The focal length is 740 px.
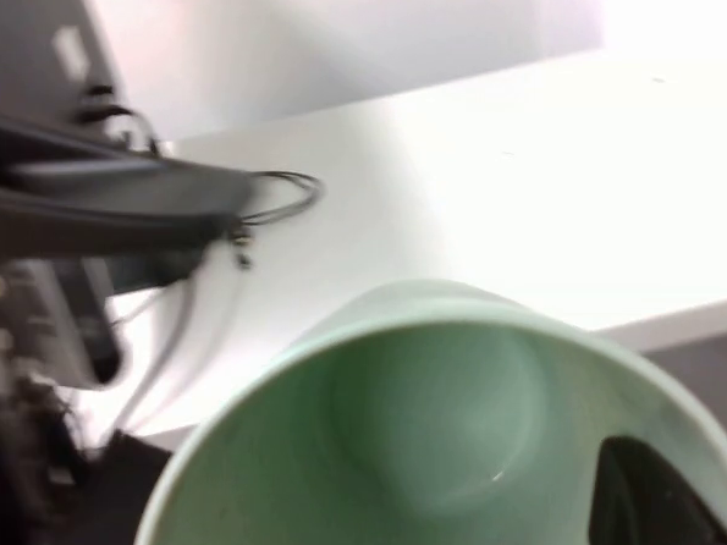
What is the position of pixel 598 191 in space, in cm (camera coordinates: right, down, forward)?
(22.9, -7.9, 72.7)

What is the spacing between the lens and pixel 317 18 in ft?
3.730

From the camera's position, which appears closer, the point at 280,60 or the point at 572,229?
the point at 572,229

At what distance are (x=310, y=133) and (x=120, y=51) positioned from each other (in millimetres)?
356

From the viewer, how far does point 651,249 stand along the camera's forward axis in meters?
0.633

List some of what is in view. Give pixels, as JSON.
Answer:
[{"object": "cup", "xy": [429, 414]}]

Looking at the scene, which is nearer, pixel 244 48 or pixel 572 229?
pixel 572 229

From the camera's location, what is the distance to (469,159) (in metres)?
0.830

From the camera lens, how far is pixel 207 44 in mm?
1123

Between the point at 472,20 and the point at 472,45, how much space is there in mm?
40

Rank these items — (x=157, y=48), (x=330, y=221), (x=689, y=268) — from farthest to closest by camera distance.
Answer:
(x=157, y=48) → (x=330, y=221) → (x=689, y=268)

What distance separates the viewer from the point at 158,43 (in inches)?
43.57

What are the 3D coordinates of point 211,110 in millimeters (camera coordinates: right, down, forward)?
(-240, -257, 1176)

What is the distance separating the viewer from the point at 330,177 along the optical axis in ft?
2.767

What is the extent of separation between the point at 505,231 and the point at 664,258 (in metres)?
0.141

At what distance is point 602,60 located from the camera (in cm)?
101.0

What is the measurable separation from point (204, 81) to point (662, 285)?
799 mm

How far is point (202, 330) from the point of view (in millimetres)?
632
